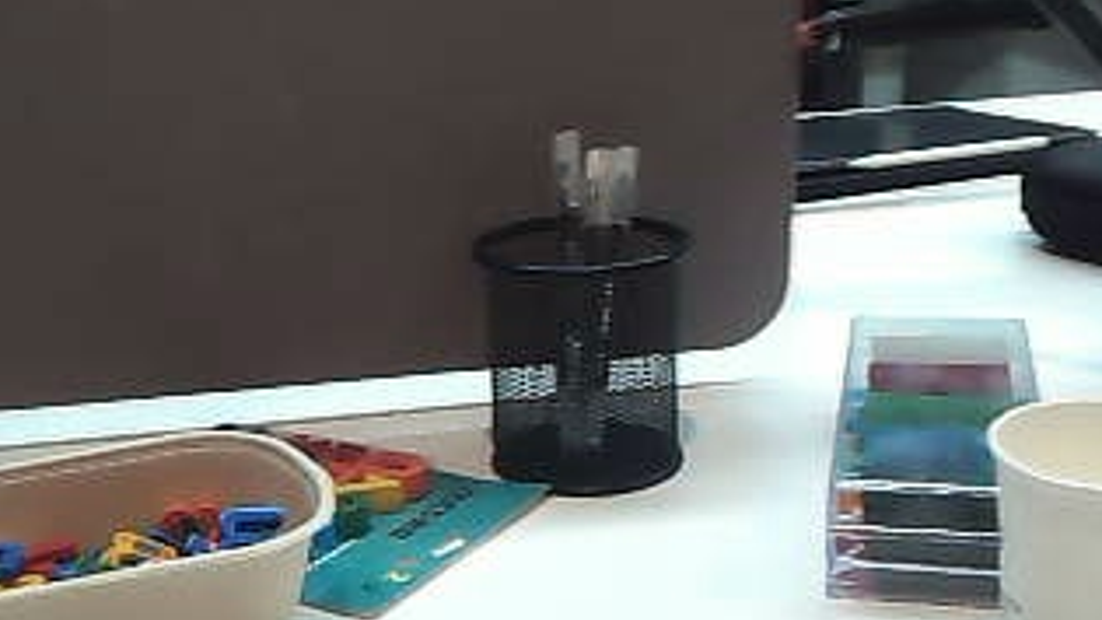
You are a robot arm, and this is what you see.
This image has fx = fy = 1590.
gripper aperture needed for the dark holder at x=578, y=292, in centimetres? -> 7.5 centimetres or so.
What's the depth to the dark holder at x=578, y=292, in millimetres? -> It's about 633 millimetres away.
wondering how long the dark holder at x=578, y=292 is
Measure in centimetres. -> Around 11.4 centimetres, longest side.
